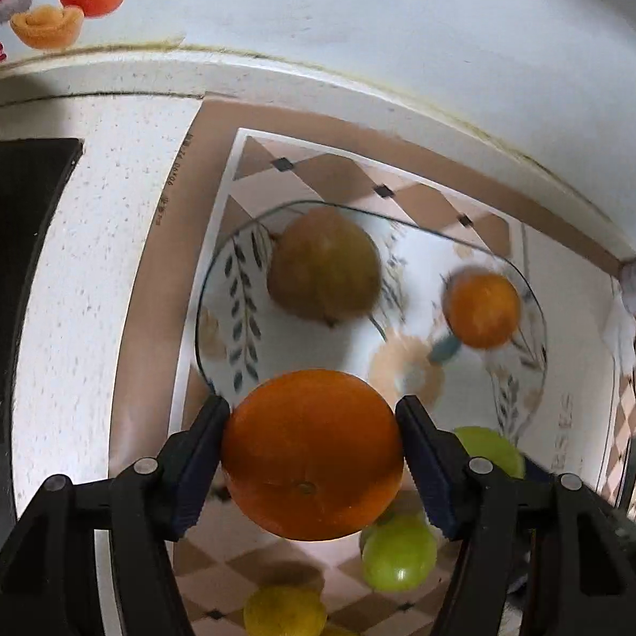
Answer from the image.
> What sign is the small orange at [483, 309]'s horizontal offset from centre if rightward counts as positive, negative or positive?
Positive.
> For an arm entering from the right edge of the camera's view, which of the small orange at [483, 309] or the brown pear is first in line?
The small orange.
